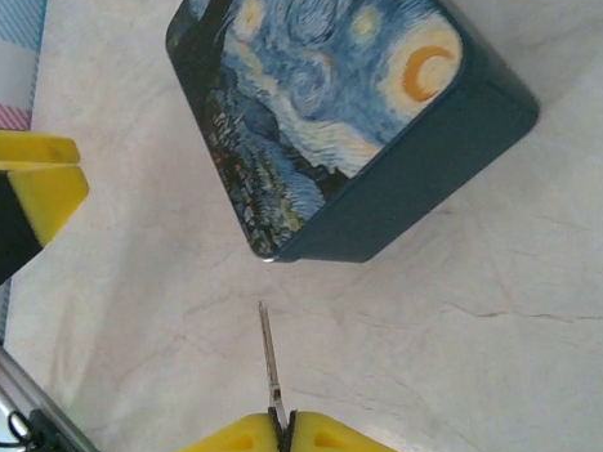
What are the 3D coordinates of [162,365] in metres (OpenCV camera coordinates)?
(-0.116, 0.117, 0.413)

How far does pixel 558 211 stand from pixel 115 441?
424 mm

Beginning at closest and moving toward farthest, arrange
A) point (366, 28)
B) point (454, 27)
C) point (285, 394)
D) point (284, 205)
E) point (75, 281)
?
point (454, 27)
point (366, 28)
point (284, 205)
point (285, 394)
point (75, 281)

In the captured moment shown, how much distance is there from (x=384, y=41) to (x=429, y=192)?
0.245ft

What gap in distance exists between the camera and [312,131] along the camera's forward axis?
219 mm

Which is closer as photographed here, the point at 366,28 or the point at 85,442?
the point at 366,28

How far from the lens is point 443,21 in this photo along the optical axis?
182 mm

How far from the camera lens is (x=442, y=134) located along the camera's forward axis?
200 millimetres

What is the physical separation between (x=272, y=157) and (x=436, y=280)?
0.102 m

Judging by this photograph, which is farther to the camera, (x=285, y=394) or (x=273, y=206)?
(x=285, y=394)

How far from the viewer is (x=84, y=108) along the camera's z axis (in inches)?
22.12

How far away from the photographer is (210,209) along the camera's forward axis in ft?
1.272

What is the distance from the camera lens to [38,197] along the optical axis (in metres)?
0.212

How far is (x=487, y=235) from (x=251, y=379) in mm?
185

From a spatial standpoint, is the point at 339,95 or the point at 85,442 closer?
the point at 339,95

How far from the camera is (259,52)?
247 millimetres

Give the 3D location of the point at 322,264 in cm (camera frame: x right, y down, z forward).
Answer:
(1.3, 2.4, 30.7)

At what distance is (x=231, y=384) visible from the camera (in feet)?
1.157

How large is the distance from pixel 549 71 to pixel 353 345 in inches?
6.57

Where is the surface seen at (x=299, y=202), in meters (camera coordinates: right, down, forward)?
(-0.001, -0.010, 0.221)

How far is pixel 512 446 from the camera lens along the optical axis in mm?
223

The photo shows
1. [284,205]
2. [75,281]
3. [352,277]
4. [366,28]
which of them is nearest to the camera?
[366,28]

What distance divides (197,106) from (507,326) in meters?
0.194
